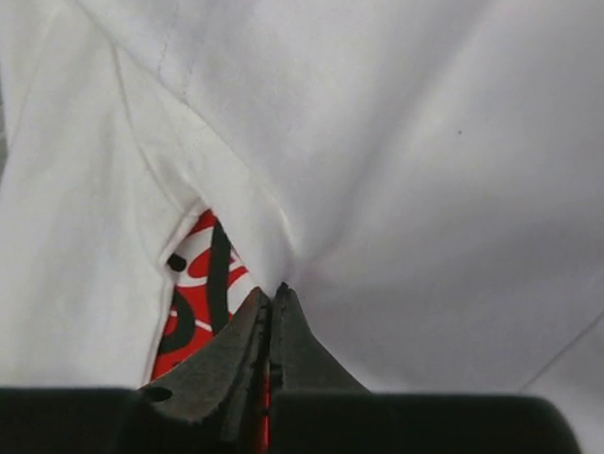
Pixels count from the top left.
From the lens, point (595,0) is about 120mm away.
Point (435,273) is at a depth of 152mm.
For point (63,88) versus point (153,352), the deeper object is point (153,352).
